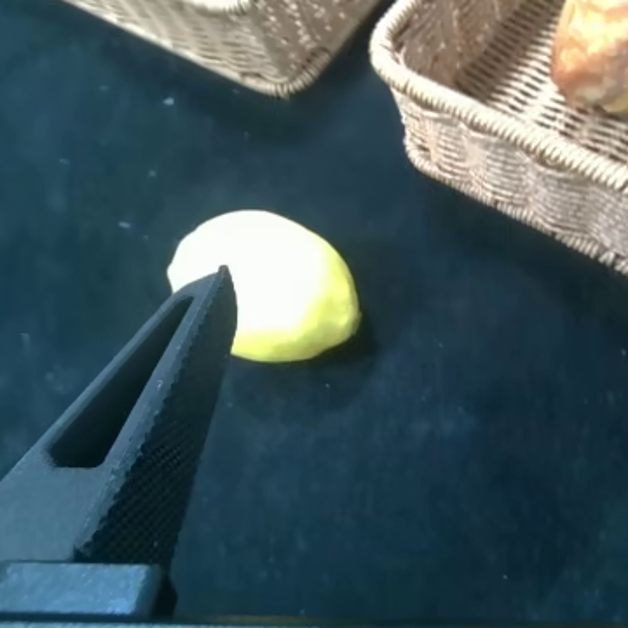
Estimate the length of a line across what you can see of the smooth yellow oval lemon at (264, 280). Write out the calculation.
Real size ≈ 7.8 cm
Endpoints: (209, 220), (326, 347)
Size in pixels = √((326 − 209)² + (347 − 220)²) = 173 px
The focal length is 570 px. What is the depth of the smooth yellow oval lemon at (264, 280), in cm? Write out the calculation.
Depth = focal length × real size ÷ size in pixels = 570 × 7.8 ÷ 173 = 25.7 cm
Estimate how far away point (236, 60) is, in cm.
34.1
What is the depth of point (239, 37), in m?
0.314
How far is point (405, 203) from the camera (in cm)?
29.4
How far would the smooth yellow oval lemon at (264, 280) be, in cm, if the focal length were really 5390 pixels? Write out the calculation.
Depth = focal length × real size ÷ size in pixels = 5390 × 7.8 ÷ 173 = 243.0 cm
